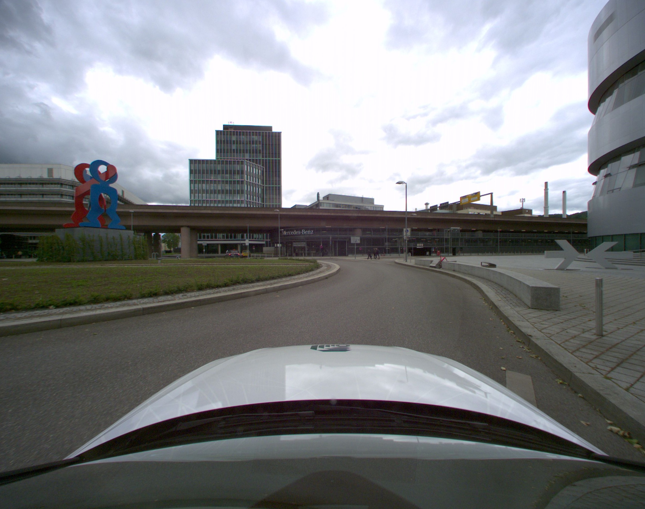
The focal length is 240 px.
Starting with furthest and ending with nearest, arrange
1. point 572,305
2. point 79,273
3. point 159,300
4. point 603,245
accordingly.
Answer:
point 603,245 > point 79,273 > point 159,300 > point 572,305

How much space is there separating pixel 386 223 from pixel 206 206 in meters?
45.8

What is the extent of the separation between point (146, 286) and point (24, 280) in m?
3.94

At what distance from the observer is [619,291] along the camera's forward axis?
7.33m

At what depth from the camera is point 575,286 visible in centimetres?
832

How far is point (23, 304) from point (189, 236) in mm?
60446

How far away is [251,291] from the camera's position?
7.69 metres

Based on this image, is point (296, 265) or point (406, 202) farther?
point (406, 202)

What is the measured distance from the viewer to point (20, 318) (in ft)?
16.3

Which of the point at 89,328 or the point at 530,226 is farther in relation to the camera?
the point at 530,226

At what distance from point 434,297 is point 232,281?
277 inches

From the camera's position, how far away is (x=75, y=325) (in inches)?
186

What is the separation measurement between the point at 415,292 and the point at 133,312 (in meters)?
8.03

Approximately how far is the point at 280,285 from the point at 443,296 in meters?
5.58

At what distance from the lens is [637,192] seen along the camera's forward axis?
133ft

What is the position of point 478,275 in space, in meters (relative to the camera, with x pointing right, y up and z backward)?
(7.34, -1.08, -11.71)

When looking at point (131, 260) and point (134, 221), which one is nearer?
point (131, 260)

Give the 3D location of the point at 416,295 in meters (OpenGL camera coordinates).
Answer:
(2.96, -1.39, -7.96)

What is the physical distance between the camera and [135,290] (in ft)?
24.2

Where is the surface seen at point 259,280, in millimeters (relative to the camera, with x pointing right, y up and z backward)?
(-2805, -1123, -9960)

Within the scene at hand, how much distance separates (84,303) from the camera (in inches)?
234

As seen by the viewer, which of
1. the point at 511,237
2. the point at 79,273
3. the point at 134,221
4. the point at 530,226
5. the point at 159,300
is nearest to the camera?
the point at 159,300

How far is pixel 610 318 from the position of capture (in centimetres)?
468
